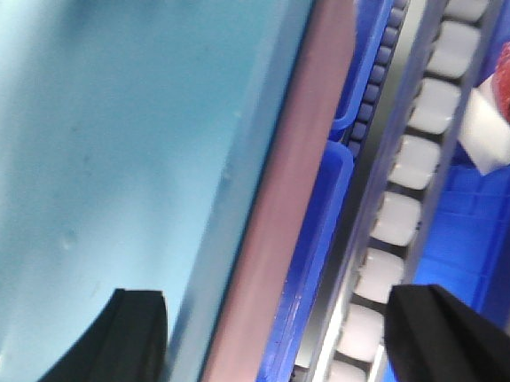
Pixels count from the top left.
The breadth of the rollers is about 1.0 in.
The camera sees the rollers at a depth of 10.1 in.
